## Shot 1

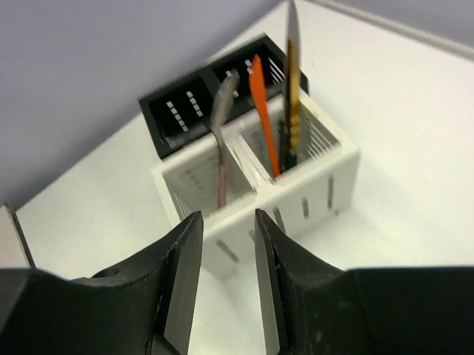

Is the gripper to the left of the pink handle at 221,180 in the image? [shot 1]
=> No.
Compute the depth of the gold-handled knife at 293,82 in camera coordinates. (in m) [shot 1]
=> Approx. 0.294 m.
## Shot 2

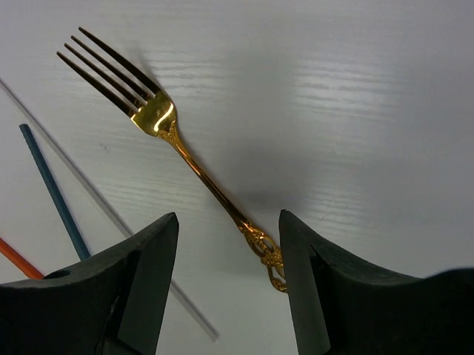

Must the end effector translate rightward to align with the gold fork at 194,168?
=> No.
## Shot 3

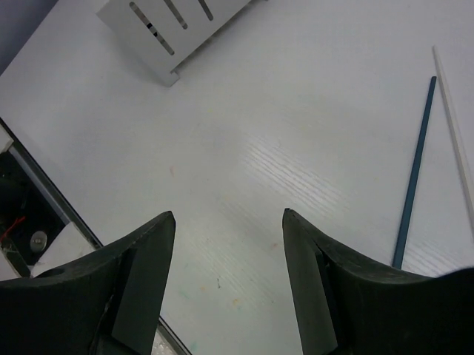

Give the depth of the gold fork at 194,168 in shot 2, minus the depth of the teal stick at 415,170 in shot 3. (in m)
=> -0.078 m.
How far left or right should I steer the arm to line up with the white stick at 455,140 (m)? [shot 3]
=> 0.197 m right.
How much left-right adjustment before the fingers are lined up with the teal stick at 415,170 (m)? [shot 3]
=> 0.163 m right.
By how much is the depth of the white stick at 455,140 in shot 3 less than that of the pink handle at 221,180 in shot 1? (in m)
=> 0.090 m.
